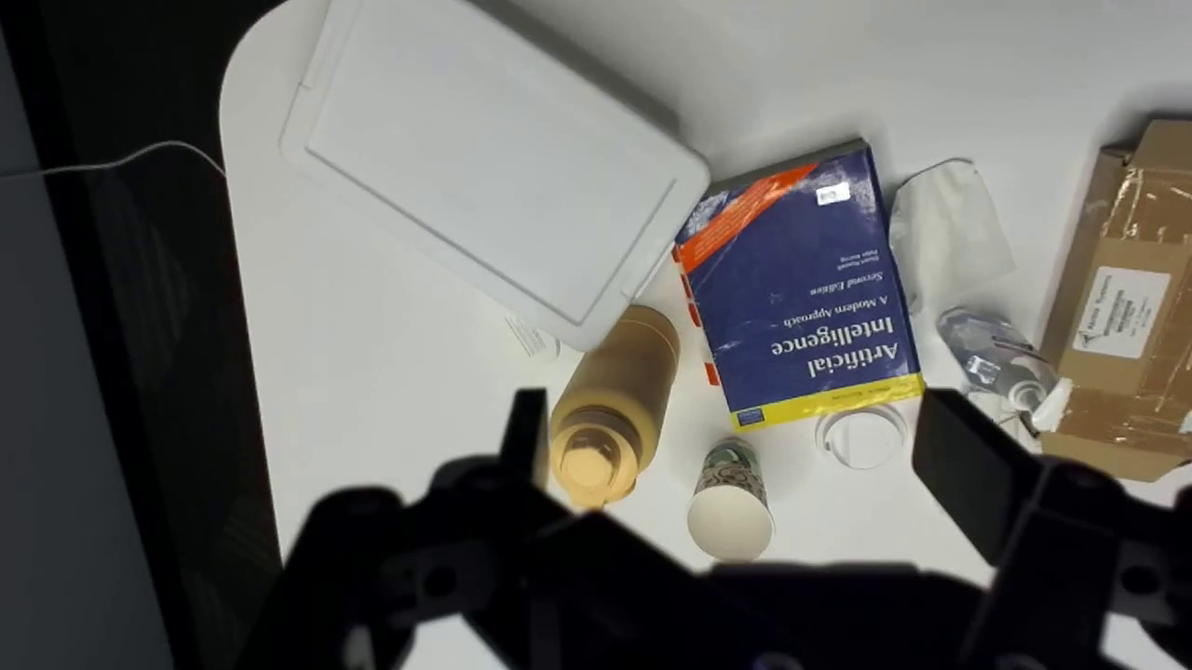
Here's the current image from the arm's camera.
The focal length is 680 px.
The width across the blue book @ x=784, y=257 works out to 18.1 cm.
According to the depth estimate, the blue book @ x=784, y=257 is 62.5 cm from the camera.
